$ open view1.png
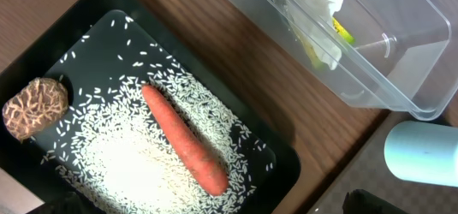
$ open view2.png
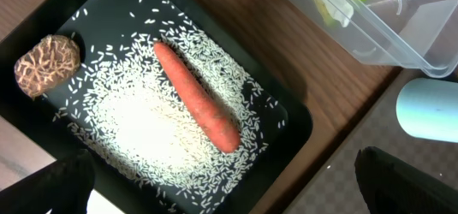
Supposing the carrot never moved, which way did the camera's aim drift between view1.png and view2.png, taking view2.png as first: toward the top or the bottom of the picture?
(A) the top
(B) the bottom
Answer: (A)
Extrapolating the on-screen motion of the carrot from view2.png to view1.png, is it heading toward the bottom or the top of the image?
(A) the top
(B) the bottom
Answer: (B)
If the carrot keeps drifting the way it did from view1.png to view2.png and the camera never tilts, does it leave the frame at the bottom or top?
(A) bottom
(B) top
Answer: (B)
